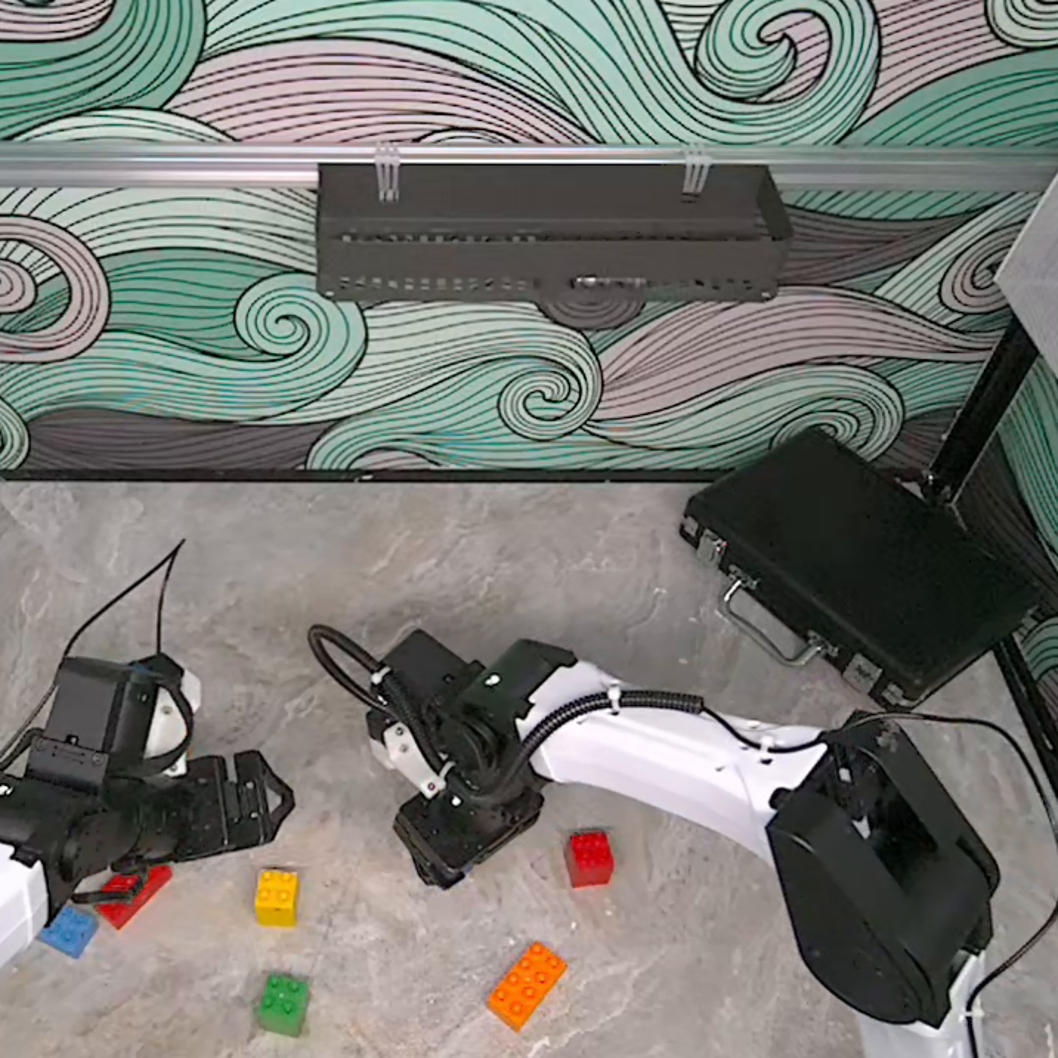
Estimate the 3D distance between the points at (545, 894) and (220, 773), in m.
0.338
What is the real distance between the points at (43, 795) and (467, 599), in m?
0.612
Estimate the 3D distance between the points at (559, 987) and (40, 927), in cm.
46.3
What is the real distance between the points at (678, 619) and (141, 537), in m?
0.587
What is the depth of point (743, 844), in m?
0.556
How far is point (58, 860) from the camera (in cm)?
57.7
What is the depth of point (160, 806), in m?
0.708
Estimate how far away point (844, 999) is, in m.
0.539
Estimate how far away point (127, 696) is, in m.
0.662
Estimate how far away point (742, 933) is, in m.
0.896
